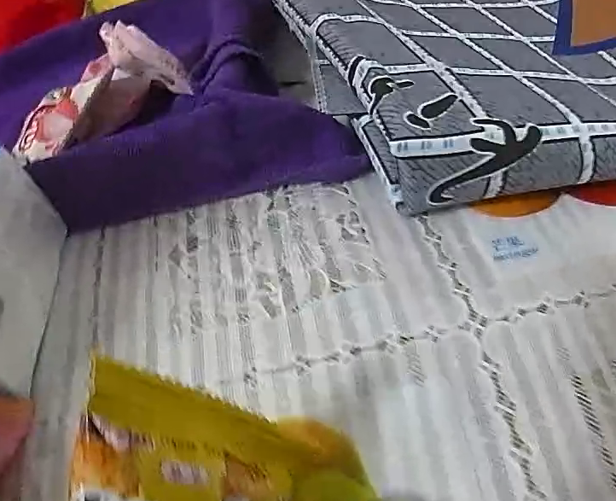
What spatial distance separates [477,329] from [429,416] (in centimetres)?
3.2

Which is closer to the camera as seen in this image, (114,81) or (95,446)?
(95,446)

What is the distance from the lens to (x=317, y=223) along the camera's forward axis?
19.1cm

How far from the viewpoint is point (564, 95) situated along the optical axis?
7.37 inches

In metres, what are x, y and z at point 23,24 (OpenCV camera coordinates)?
(-0.196, -0.184, 0.331)

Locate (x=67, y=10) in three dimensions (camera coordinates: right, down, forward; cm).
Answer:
(-16.6, -19.4, 34.5)

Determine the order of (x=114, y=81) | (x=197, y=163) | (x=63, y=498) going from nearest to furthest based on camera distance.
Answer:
(x=63, y=498), (x=197, y=163), (x=114, y=81)

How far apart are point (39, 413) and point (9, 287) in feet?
0.147

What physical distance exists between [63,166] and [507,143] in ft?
0.529

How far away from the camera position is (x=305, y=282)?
17.2 centimetres

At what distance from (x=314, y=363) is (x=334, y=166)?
0.278 ft

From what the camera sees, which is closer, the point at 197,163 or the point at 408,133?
the point at 408,133

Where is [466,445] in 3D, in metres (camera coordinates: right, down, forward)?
(0.043, 0.048, 0.127)

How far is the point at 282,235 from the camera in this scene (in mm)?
189

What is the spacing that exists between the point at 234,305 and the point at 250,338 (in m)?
0.016

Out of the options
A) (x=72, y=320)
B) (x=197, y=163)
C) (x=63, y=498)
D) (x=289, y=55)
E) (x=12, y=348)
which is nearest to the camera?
(x=63, y=498)

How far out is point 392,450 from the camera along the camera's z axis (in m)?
0.129

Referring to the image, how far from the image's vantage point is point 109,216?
0.208 meters

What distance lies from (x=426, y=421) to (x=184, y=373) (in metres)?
0.073

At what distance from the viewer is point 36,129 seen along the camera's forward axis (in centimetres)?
23.3

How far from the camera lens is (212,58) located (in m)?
0.222

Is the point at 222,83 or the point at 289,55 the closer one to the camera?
the point at 222,83

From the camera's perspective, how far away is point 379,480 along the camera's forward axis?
0.405ft
